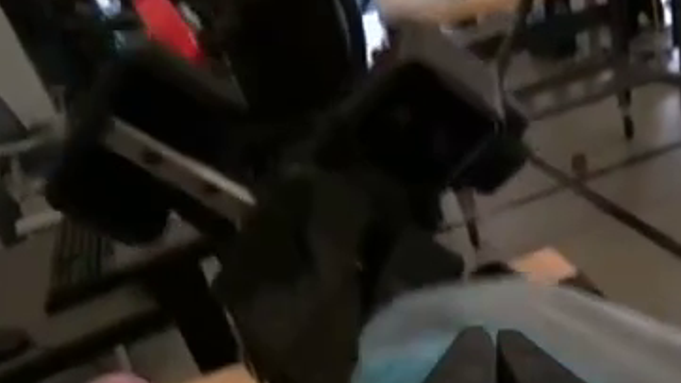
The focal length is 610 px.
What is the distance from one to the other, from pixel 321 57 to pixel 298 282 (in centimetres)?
9.4

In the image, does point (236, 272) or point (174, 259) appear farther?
point (174, 259)

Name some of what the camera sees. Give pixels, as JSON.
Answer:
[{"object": "blue bag", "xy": [668, 382]}]

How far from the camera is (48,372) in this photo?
0.910 m

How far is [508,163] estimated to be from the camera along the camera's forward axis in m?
0.238

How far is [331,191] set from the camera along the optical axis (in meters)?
0.224

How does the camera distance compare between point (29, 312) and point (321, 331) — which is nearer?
point (321, 331)

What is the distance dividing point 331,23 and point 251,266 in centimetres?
10.4

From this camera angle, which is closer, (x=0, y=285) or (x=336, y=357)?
(x=336, y=357)

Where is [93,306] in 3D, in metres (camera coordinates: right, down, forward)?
(-0.381, 0.183, 1.000)

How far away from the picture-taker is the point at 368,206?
0.227 m

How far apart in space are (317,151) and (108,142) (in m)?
0.072

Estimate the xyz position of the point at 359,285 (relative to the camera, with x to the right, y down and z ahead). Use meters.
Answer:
(0.007, 0.034, 0.218)

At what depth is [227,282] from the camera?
0.776 ft

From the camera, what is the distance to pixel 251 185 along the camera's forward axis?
0.234m

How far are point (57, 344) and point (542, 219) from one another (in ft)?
6.809

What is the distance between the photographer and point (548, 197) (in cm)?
274.2

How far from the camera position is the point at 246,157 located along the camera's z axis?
237 millimetres
